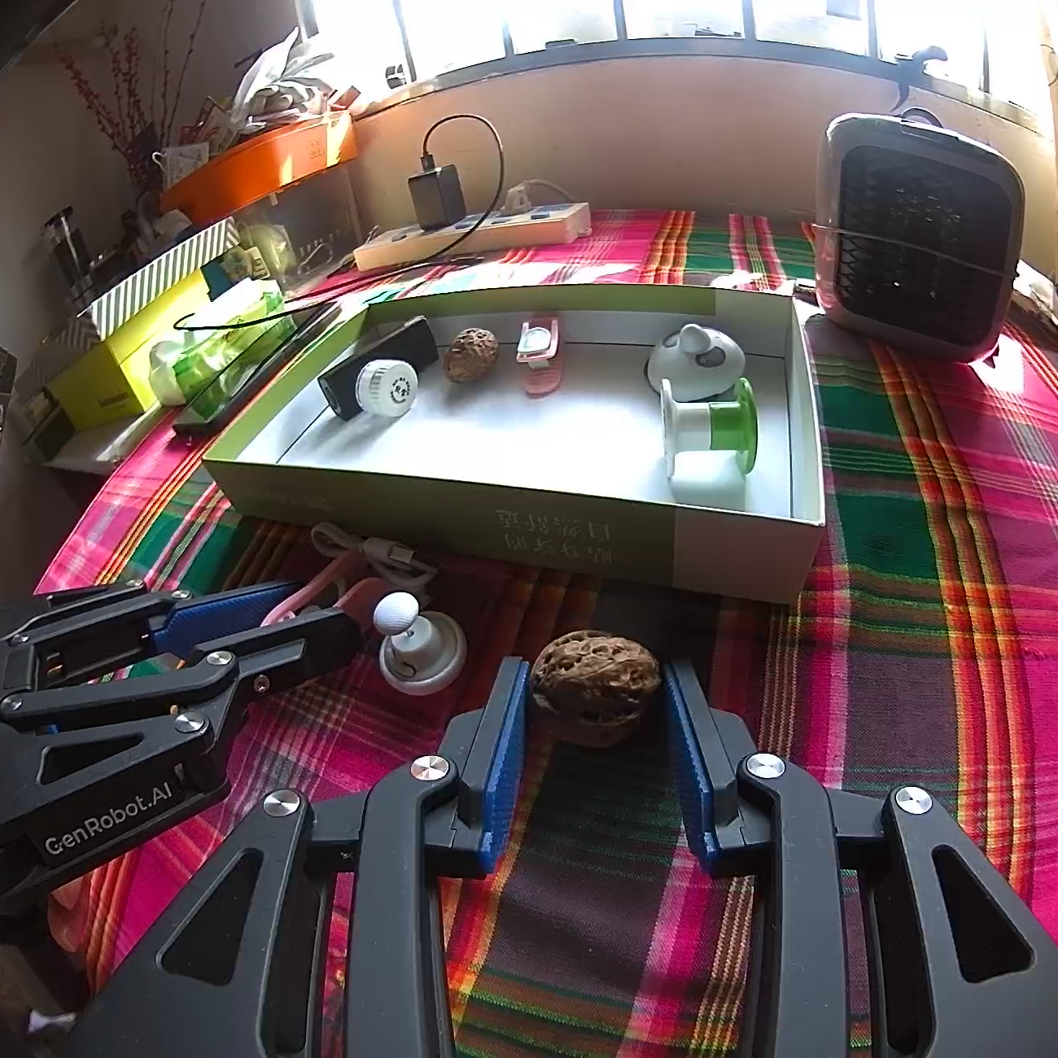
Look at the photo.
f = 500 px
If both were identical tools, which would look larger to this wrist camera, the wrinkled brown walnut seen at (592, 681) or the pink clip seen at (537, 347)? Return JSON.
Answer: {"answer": "the wrinkled brown walnut"}
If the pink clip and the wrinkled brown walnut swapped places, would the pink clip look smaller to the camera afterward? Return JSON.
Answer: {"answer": "no"}
